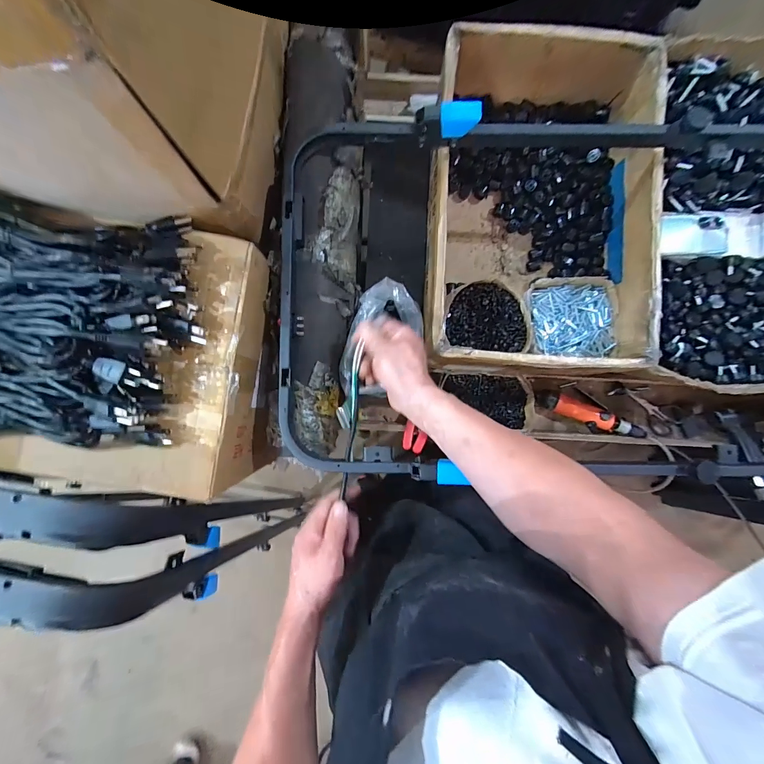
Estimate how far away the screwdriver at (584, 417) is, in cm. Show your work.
Edge pixels: (535, 393), (646, 437)
Real size across the view ≈ 24.2 cm
Apparent size = sqrt((646 - 535)^2 + (437 - 393)^2) = 119 px
Focal length ≈ 360 px
Depth = focal length * real size / apparent size = 360 * 24.2 / 119 = 73.2 cm
